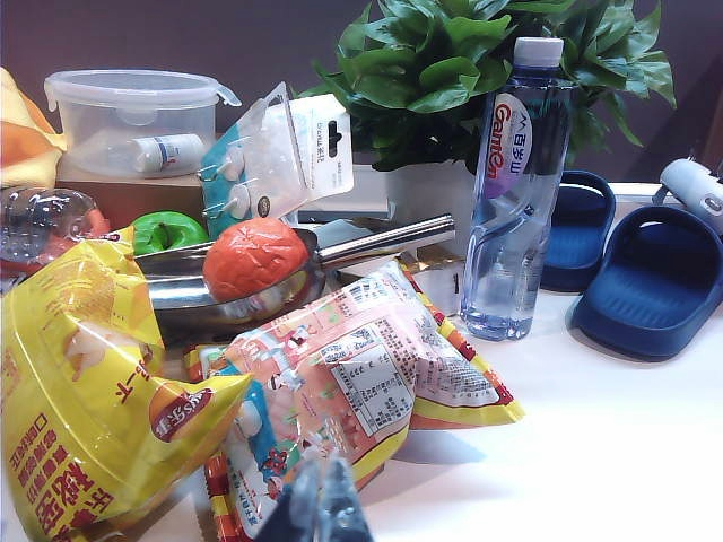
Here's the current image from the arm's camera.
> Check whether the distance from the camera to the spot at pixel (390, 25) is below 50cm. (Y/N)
Y
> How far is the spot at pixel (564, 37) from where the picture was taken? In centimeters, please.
38.9
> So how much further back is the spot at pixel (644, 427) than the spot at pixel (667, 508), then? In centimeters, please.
5.8
